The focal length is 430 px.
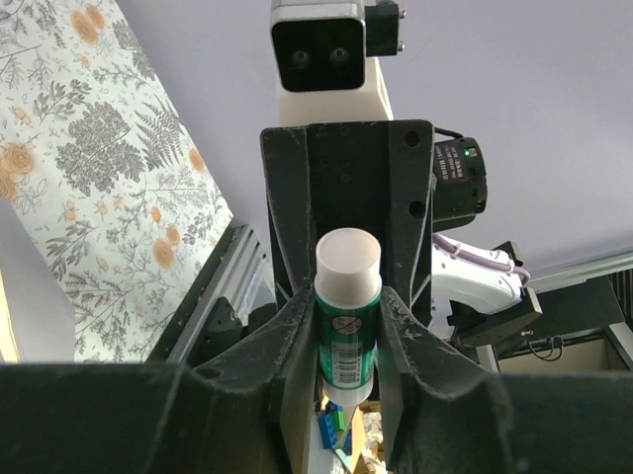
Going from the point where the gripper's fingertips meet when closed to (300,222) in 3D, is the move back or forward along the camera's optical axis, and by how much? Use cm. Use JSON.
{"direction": "forward", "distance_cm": 3.9}

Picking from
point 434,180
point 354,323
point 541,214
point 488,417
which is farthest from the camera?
point 541,214

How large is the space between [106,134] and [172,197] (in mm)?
128

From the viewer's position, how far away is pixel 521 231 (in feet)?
2.616

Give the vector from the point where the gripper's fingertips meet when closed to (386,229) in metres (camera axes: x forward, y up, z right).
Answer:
(0.039, 0.024, 0.021)

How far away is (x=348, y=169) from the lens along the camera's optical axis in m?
0.206

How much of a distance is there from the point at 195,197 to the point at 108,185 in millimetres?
183

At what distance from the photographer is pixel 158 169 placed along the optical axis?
0.632 m

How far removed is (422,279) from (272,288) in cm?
69.5

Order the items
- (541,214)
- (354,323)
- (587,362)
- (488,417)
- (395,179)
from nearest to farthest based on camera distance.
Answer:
(488,417)
(354,323)
(395,179)
(541,214)
(587,362)

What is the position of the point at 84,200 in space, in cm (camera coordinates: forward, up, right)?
(48.5, 3.9, -25.2)

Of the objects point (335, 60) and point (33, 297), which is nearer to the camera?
point (335, 60)

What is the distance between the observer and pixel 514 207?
77.3 cm

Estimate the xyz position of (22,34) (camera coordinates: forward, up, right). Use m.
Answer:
(0.473, 0.214, -0.308)

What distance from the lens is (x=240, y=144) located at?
0.775 metres

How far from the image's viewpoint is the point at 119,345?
470 millimetres

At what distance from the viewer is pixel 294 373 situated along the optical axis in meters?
0.084

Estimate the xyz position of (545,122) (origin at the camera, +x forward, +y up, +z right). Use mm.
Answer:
(685, 193, 386)

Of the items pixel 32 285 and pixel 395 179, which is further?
pixel 32 285

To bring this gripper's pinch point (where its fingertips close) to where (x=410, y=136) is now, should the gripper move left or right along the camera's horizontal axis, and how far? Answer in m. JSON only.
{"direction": "right", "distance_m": 0.033}

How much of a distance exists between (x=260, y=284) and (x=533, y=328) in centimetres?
63.8

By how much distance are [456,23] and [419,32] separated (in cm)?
5.6

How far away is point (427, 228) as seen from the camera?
0.199 m

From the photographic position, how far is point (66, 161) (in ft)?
1.568

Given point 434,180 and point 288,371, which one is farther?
point 434,180

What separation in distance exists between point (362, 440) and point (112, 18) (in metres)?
1.029

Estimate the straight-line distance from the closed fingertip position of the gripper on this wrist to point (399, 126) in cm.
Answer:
8.8
